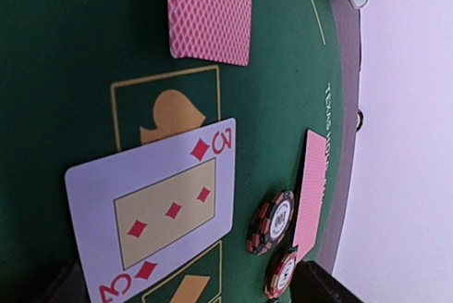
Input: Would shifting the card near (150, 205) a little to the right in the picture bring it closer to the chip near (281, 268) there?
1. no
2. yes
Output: 2.
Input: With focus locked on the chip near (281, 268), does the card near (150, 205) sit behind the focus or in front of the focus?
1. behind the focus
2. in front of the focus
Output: 2.
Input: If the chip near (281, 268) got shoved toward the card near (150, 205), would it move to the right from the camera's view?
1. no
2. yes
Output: 1.
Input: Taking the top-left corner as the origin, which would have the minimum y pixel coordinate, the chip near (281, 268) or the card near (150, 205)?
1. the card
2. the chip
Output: 1.
